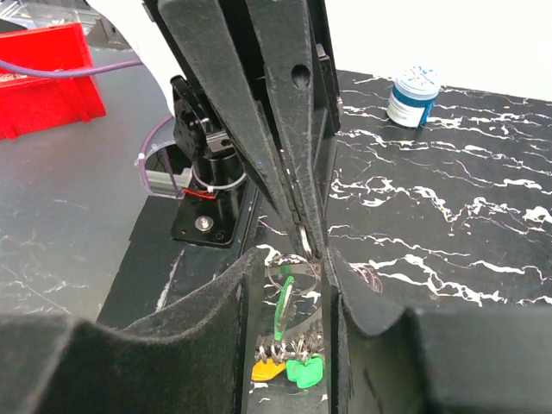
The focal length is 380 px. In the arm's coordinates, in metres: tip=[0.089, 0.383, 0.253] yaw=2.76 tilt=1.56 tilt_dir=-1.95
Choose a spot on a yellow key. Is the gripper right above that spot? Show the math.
Yellow key: at (265, 371)
Spot straight below the gripper: (277, 396)
Gap right in the image ~ -0.012 m
Gap up in the image ~ 0.018 m
Image right, in the arm's axes = (cos(yaw), sin(yaw)) = (cos(2.76), sin(2.76)) = (-0.928, 0.372)
Image up, in the arm's axes = (-sin(yaw), cos(yaw)) = (-0.372, -0.928)
Move = gap right * image right + gap up * image up = -0.012 * (-0.928, 0.372) + 0.018 * (-0.372, -0.928) = (0.004, -0.021) m
Goal = tip + move = (0.089, 0.383) + (0.004, -0.021) = (0.093, 0.362) m
Distance to move = sqrt(0.004**2 + (-0.021)**2) = 0.021 m
Lined up (within 0.02 m)? 0.021 >= 0.02, so no
